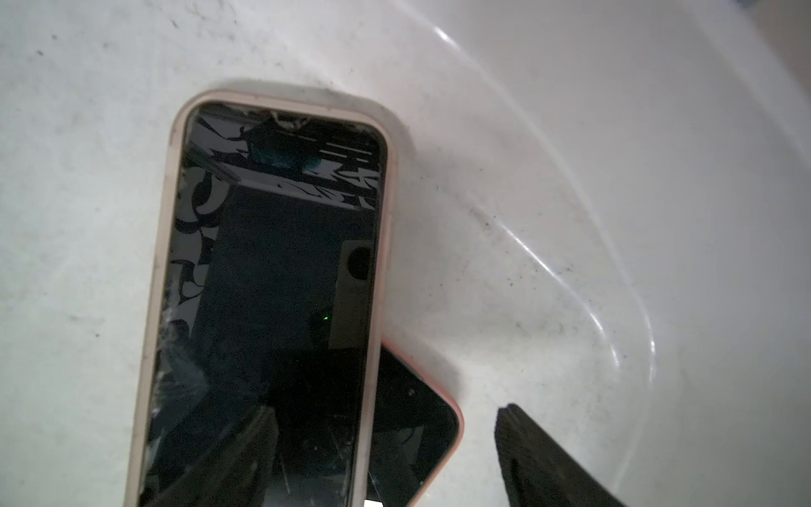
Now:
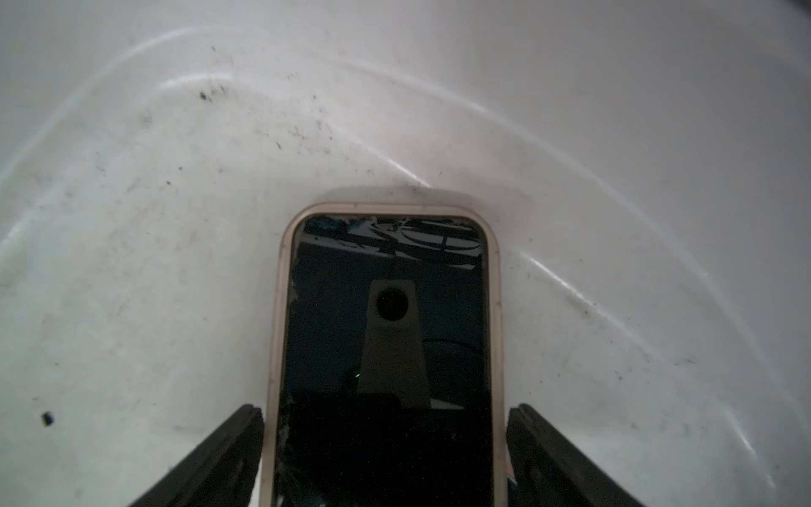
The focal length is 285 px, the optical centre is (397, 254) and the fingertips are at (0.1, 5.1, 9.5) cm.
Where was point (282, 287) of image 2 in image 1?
[172, 173]
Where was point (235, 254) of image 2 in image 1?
[127, 143]
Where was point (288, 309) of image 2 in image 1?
[177, 195]
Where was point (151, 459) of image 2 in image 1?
[46, 348]
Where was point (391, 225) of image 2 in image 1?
[292, 128]
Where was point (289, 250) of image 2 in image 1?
[181, 136]
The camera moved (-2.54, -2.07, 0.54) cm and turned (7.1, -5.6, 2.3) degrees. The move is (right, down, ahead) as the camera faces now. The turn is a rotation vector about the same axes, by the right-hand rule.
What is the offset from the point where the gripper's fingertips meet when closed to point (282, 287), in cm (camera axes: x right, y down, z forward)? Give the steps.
Same point in image 1: (172, 173)
Lens distortion: small, but non-square pixels can throw off triangulation
Depth by eye ≈ 9.8 cm
Right of the camera = (x − centre x) × depth / focal length = (282 − 397) × 9.8 / 285 = -4.0 cm
Down from the camera = (y − centre y) × depth / focal length = (287 − 254) × 9.8 / 285 = 1.1 cm
Offset = (right, down, depth) − fingertips = (-4.0, 1.1, 9.8) − (0.1, 5.1, 9.5) = (-4.1, -4.0, 0.3) cm
Is that point where the fingertips would close? no
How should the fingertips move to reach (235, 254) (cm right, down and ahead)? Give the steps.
Same point in image 1: (127, 143)
Lens distortion: small, but non-square pixels can throw off triangulation
Depth by eye ≈ 11.1 cm
Right of the camera = (x − centre x) × depth / focal length = (235 − 397) × 11.1 / 285 = -6.3 cm
Down from the camera = (y − centre y) × depth / focal length = (254 − 254) × 11.1 / 285 = 0.0 cm
Offset = (right, down, depth) − fingertips = (-6.3, 0.0, 11.1) − (0.1, 5.1, 9.5) = (-6.4, -5.1, 1.6) cm
Is that point where the fingertips would close? no
